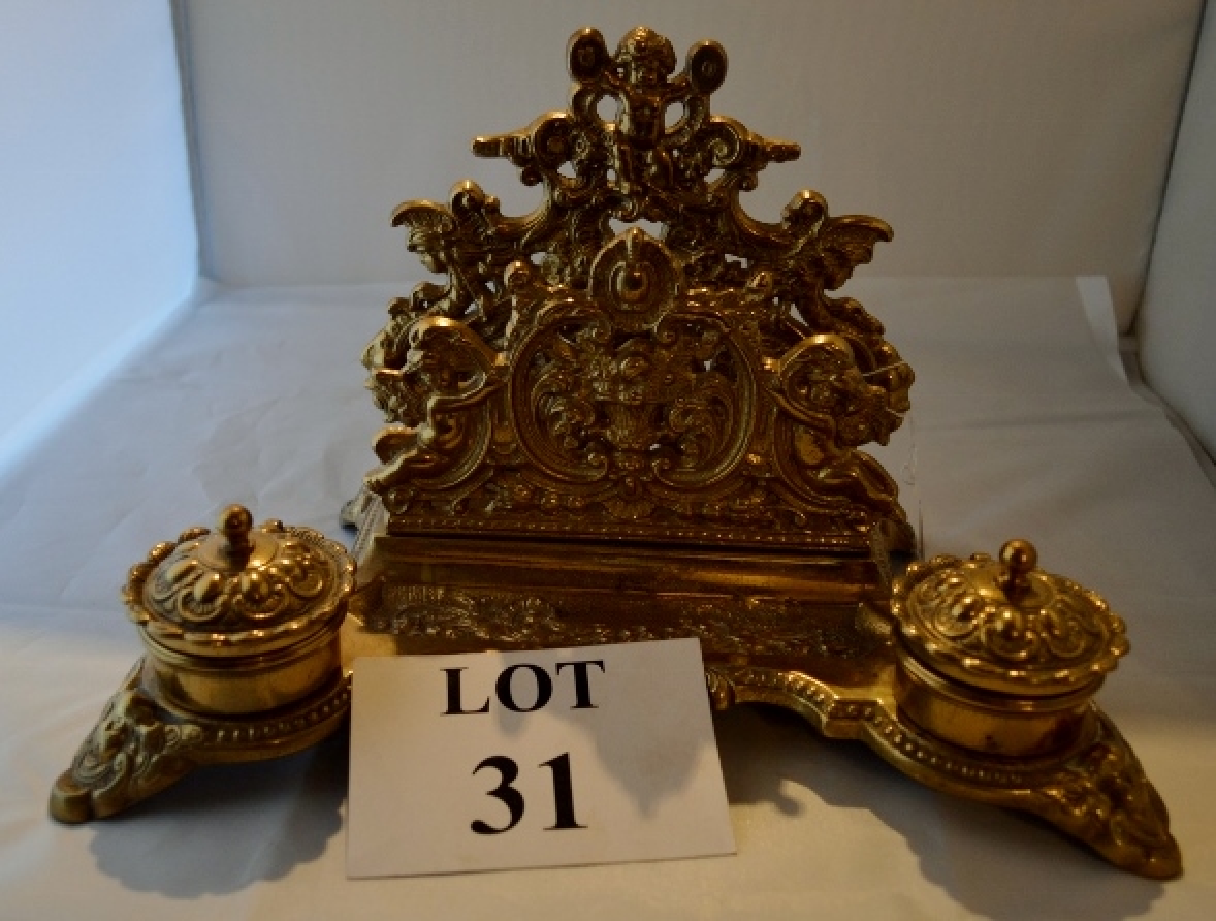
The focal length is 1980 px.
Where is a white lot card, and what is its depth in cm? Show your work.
Location: (533, 760)
Endpoints: (352, 769), (715, 748)
Span in pixels = √((715 − 352)² + (769 − 748)²) = 364 px
Real span ≈ 10.1 cm
Distance = focal length × real span / span in pixels = 1980 × 10.1 / 364 = 54.9 cm
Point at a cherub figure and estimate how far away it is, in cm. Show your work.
Location: (444, 405)
Endpoints: (382, 494), (469, 329)
Span in pixels = √((469 − 382)² + (494 − 329)²) = 187 px
Real span ≈ 5.5 cm
Distance = focal length × real span / span in pixels = 1980 × 5.5 / 187 = 58.2 cm
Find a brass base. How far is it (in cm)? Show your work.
Location: (771, 663)
Endpoints: (362, 533), (1161, 800)
Span in pixels = √((1161 − 362)² + (800 − 533)²) = 842 px
Real span ≈ 24.8 cm
Distance = focal length × real span / span in pixels = 1980 × 24.8 / 842 = 58.3 cm
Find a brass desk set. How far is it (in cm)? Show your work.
Location: (638, 490)
Endpoints: (160, 548), (1117, 622)
Span in pixels = √((1117 − 160)² + (622 − 548)²) = 960 px
Real span ≈ 28.2 cm
Distance = focal length × real span / span in pixels = 1980 × 28.2 / 960 = 58.2 cm
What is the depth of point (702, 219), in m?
0.603
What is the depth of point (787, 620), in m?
0.593
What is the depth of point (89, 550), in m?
0.692
